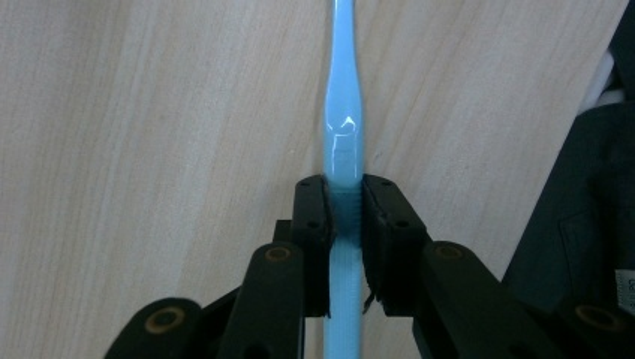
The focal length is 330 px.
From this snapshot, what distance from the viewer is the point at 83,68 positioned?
0.103 meters

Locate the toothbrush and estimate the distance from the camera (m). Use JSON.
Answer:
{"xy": [343, 127], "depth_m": 0.098}

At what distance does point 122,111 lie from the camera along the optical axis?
10.5 centimetres

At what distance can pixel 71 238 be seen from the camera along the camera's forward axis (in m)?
0.113

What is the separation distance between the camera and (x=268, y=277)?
2.45 inches

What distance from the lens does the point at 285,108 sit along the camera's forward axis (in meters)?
0.106

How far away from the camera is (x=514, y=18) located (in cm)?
10.2

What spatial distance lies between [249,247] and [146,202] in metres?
0.039

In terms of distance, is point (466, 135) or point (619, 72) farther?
point (619, 72)

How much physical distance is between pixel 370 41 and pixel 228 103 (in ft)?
0.163

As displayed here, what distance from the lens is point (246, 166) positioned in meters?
0.109

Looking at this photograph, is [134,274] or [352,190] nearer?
[352,190]

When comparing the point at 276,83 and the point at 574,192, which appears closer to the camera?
the point at 276,83

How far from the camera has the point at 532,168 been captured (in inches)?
4.37

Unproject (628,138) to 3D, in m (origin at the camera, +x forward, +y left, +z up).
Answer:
(0.187, -0.179, 0.024)

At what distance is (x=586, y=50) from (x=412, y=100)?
0.190 feet

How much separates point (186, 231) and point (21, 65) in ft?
0.240

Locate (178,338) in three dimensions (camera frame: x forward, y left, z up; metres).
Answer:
(0.052, 0.022, -0.025)
